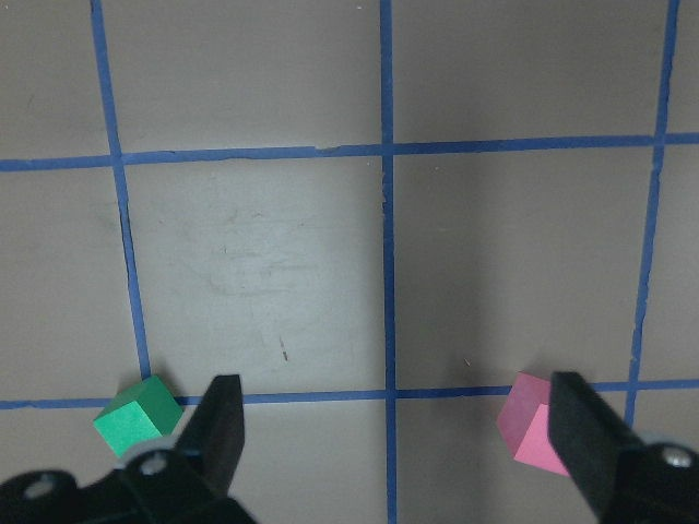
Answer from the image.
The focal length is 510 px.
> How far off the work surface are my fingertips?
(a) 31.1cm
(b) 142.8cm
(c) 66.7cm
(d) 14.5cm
a
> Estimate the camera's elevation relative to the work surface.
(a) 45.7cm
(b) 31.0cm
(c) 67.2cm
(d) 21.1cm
a
